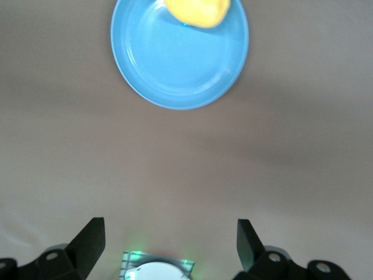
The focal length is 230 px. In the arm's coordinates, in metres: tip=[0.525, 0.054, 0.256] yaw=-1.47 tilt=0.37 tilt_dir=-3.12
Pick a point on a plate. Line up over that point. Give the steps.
Plate: pixel (175, 64)
Going straight down, the gripper lands at: (184, 108)
Error right in the image ≈ -0.013 m
Error up in the image ≈ 0.071 m
Image right, in the arm's axes = (cos(yaw), sin(yaw)) = (cos(-1.47), sin(-1.47)) = (0.101, -0.995)
Image up, in the arm's axes = (-sin(yaw), cos(yaw)) = (0.995, 0.101)
Move = error right × image right + error up × image up = -0.013 × (0.101, -0.995) + 0.071 × (0.995, 0.101) = (0.069, 0.020) m
Target = tip + move = (0.525, 0.054) + (0.069, 0.020) = (0.594, 0.074) m
Distance to move = √(0.069² + 0.020²) = 0.072 m
Already lined up (within 0.02 m)? 0.072 ≥ 0.02, so no
